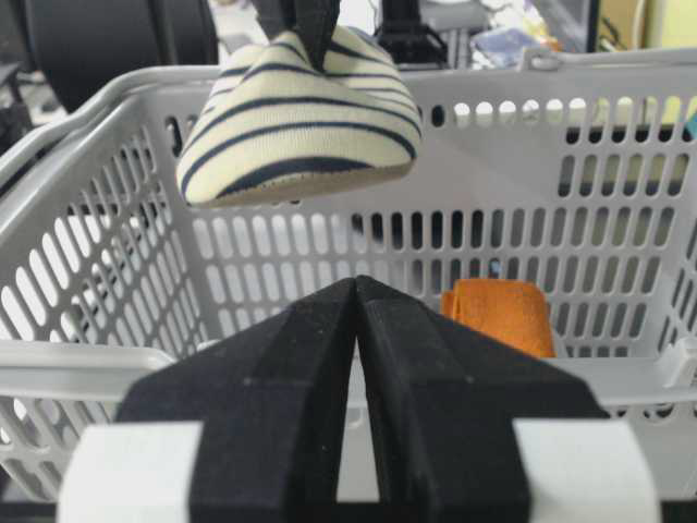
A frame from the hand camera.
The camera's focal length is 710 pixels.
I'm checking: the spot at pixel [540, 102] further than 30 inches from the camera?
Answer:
No.
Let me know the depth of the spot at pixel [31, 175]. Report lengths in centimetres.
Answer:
33.1 centimetres.
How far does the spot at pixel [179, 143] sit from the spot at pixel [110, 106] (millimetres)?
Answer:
56 millimetres.
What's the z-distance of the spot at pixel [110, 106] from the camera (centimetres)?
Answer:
40.5 centimetres.
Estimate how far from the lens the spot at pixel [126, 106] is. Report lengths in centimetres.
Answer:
39.8 centimetres.
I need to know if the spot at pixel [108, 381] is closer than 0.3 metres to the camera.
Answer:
Yes.
